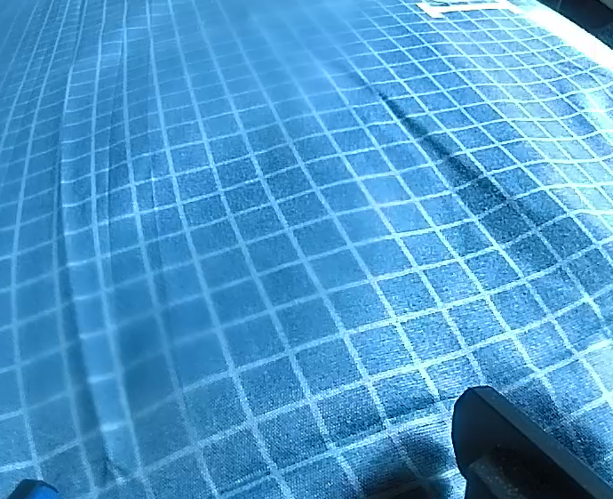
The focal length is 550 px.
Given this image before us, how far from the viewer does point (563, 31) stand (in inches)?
8.80

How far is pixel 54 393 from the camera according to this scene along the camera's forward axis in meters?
0.111

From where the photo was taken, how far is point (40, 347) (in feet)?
0.391

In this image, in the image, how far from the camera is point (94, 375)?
0.114 meters
